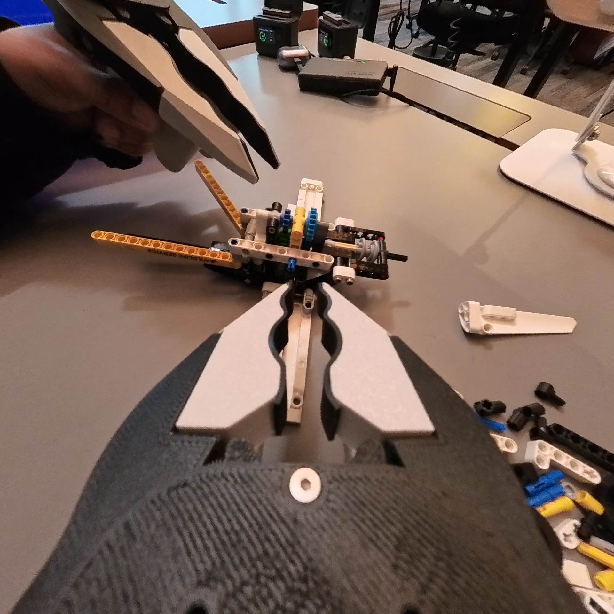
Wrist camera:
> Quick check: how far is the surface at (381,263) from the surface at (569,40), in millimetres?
Roughly 2014 millimetres in a straight line.
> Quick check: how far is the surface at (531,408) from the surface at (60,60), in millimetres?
Roughly 357 millimetres in a straight line.
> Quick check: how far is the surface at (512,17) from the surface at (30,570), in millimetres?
Roughly 2584 millimetres in a straight line.
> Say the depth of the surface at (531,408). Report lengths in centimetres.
Depth: 15.6 centimetres.
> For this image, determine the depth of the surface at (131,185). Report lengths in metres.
The surface at (131,185) sits about 0.278 metres away.
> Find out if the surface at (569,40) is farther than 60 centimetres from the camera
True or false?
True
